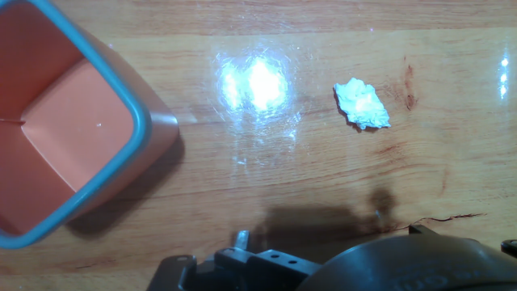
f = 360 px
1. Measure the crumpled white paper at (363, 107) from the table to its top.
2.3 centimeters
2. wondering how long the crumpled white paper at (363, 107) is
5.8 centimeters
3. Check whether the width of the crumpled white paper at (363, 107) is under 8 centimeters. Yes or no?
yes
